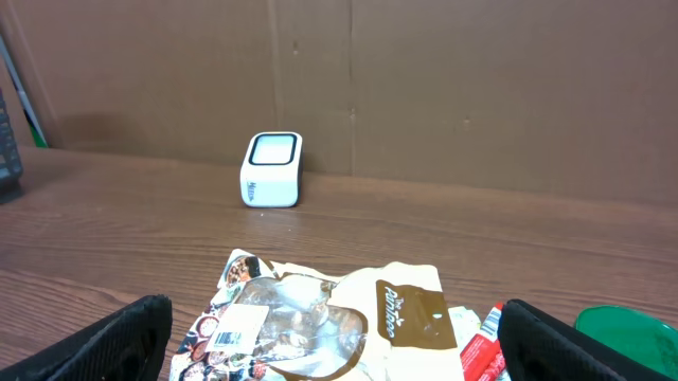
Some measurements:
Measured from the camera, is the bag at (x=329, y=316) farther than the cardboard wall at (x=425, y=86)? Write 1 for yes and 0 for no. 0
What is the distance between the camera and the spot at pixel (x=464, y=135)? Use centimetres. 56.9 cm
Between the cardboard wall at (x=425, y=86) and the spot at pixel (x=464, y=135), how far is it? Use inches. 4.1 in
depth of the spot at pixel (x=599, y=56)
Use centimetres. 47.2 cm
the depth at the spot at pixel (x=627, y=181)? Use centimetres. 52.5 cm
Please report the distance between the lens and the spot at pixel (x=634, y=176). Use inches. 20.5 in
